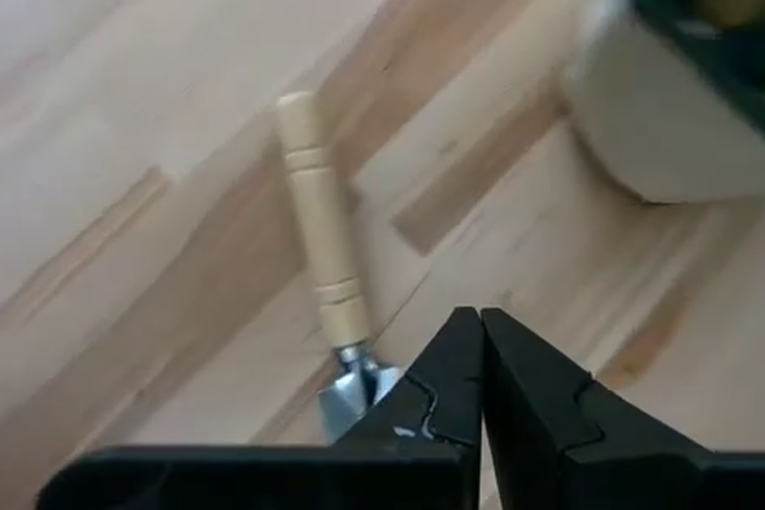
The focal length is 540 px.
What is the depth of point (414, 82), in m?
0.23
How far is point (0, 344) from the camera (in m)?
0.19
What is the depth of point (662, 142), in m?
0.17
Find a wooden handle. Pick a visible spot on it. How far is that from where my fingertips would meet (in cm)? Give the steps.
Where the fingertips would meet: at (475, 335), depth: about 11.0 cm
Wooden handle: at (309, 160), depth: about 19.3 cm
Ahead = object depth - fingertip depth = 19.3 - 11.0 = 8.3 cm
Right of the fingertips: about -5.2 cm
Down from the fingertips: about -4.8 cm
Straight-line distance = sqrt(ahead^2 + right^2 + down^2) = sqrt(8.3^2 + (-5.2)^2 + (-4.8)^2) = 10.9 cm
